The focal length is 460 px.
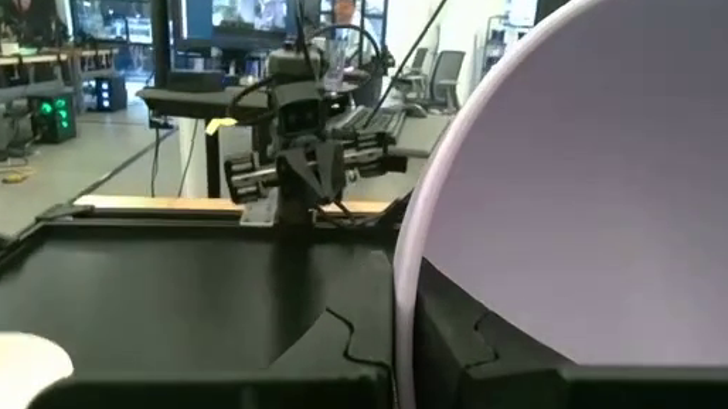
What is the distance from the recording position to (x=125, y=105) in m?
5.35

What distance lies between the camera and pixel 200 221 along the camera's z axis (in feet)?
2.35

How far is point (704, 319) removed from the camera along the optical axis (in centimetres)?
14.8

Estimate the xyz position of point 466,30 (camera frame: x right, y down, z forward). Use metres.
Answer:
(1.144, -1.950, 5.111)

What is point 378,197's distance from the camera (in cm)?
98.1

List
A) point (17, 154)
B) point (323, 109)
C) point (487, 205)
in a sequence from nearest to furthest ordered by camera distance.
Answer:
point (487, 205), point (323, 109), point (17, 154)

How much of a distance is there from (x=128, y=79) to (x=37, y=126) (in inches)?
49.31

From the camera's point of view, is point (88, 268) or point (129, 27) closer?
point (88, 268)

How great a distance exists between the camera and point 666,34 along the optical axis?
0.12 meters

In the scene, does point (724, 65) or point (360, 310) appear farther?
point (724, 65)

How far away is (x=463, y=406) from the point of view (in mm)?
61

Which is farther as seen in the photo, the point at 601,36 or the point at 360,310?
the point at 601,36

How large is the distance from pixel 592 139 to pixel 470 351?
9.3 cm

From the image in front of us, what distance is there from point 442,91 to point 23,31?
426.9 centimetres

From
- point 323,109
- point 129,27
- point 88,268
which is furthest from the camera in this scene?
point 129,27

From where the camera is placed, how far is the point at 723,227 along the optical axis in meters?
0.14

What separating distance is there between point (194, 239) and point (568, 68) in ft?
2.10

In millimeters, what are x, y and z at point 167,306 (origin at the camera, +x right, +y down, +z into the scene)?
(-220, 114, 507)

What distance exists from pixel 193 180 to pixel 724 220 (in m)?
1.82

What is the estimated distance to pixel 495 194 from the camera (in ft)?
0.40

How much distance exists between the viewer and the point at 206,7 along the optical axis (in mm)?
1136

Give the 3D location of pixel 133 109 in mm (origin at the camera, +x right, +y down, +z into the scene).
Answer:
(-2817, -1161, 5482)

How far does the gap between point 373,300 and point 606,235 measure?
99 mm
